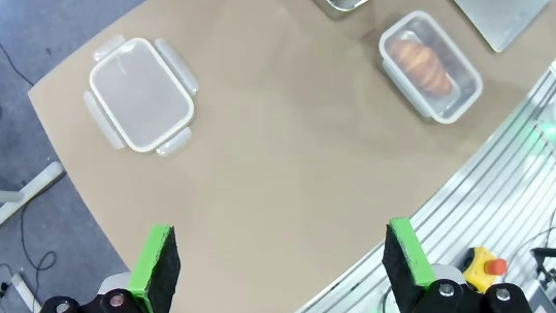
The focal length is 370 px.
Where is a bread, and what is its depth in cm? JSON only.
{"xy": [418, 60], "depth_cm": 62.5}
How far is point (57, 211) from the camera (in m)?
1.389
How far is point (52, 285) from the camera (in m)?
1.322
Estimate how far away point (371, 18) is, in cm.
67.8
